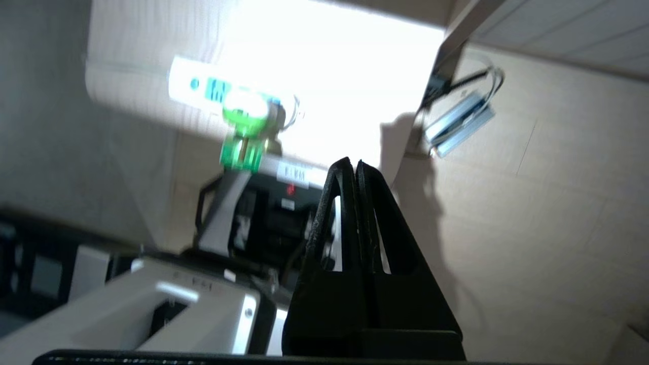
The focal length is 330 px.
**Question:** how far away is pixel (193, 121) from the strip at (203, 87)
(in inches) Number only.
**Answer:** 2.6

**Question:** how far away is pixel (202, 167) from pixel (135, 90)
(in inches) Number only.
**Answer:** 34.0

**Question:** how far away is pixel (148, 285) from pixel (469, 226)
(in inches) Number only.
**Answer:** 44.8

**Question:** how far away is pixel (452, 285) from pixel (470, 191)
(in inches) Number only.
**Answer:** 15.1

